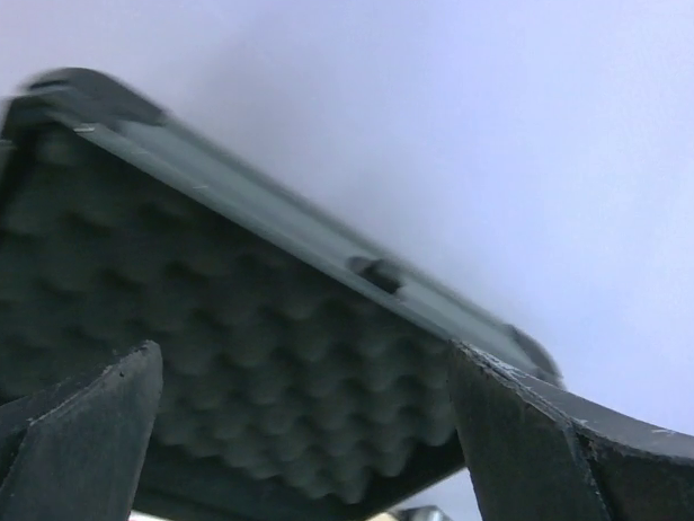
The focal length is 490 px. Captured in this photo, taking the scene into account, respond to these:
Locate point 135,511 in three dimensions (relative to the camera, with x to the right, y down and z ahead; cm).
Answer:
(-14.5, 17.2, 32.0)

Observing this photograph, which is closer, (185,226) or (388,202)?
(185,226)

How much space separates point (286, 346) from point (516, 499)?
0.18 meters

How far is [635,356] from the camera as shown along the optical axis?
291mm

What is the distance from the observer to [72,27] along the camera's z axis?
0.28 meters

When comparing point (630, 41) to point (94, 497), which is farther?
point (630, 41)

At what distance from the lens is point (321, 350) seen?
10.80 inches

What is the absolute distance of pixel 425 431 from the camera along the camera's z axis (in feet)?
1.09

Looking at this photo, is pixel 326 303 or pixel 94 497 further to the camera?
pixel 326 303

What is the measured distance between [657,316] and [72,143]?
0.29 m

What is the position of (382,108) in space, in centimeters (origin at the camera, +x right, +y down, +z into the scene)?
(1.7, -7.4, 24.1)

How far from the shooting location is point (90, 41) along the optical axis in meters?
0.28

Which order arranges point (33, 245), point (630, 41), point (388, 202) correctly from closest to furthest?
point (630, 41) → point (33, 245) → point (388, 202)

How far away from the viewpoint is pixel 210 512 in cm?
34.2

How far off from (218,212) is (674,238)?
0.21 meters

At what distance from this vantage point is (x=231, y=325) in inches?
10.22

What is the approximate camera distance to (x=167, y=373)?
0.28 metres

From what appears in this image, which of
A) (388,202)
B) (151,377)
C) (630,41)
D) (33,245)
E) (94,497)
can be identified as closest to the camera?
(94,497)

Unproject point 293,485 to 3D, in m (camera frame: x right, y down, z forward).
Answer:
(-0.041, 0.170, 0.364)

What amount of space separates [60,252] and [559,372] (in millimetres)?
289

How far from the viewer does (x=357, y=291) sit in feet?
0.81

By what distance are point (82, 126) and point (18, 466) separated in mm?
134

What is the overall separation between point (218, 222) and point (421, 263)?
13.2cm
